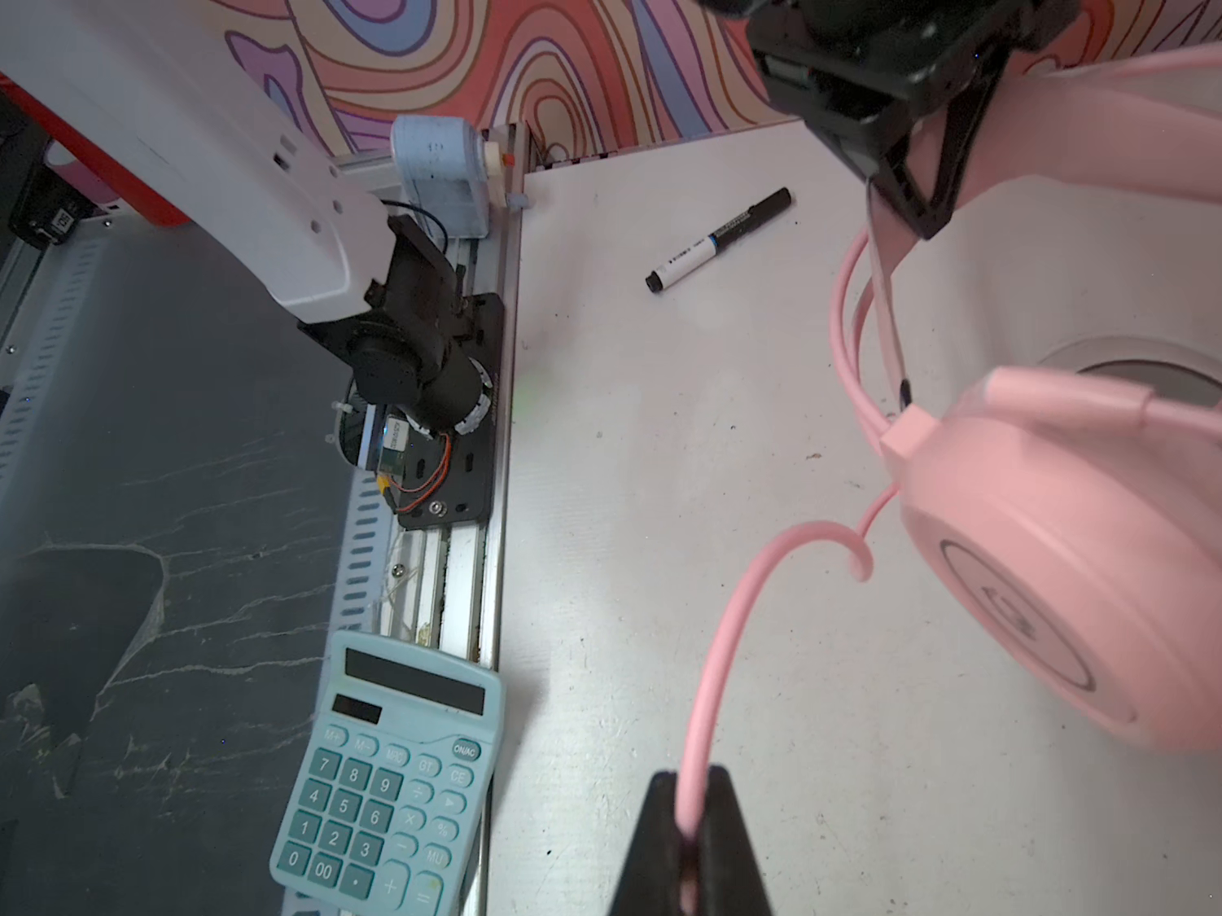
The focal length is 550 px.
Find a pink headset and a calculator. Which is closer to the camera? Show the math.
Pink headset: pixel (1176, 595), depth ≈ 11.1 cm
Calculator: pixel (378, 829), depth ≈ 33.0 cm
Compare the depths: 11.1 < 33.0
Closer: pink headset
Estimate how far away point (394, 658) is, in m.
0.342
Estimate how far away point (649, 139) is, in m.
0.600
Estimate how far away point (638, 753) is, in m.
0.347
